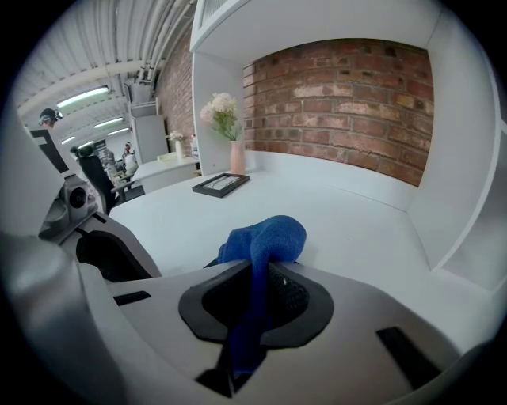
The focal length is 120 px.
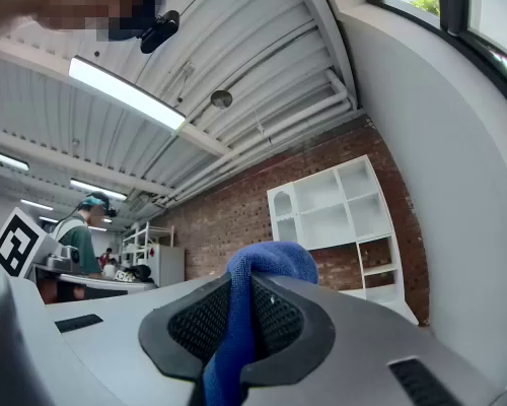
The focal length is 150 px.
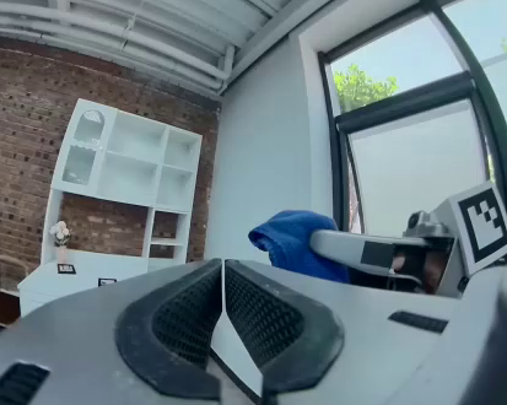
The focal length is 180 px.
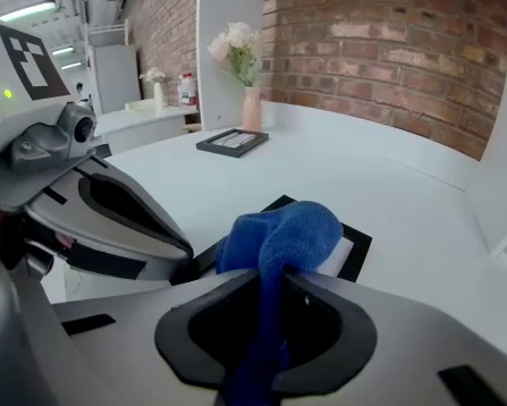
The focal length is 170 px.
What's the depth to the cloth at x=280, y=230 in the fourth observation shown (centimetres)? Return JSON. {"value_cm": 11.1}
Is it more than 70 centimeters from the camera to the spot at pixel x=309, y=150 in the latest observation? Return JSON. {"value": false}
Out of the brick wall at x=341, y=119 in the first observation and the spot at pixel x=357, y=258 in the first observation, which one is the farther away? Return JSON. {"value": "brick wall at x=341, y=119 in the first observation"}
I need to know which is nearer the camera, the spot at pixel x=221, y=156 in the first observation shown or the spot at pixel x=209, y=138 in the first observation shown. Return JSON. {"value": "spot at pixel x=209, y=138 in the first observation shown"}
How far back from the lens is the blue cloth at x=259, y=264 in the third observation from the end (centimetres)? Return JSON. {"value_cm": 10.3}
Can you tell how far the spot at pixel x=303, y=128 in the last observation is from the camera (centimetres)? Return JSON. {"value_cm": 48.3}
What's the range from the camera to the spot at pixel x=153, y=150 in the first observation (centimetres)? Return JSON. {"value_cm": 155.1}
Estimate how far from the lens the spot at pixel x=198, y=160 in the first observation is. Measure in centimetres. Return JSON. {"value_cm": 93.0}
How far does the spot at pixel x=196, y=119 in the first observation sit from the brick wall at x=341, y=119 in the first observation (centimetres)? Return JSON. {"value_cm": 50.1}
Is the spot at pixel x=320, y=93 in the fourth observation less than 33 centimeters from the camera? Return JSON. {"value": false}
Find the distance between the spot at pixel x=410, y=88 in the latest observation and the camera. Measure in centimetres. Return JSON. {"value_cm": 27.3}
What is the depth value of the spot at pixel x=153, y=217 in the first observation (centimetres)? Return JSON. {"value_cm": 21.4}
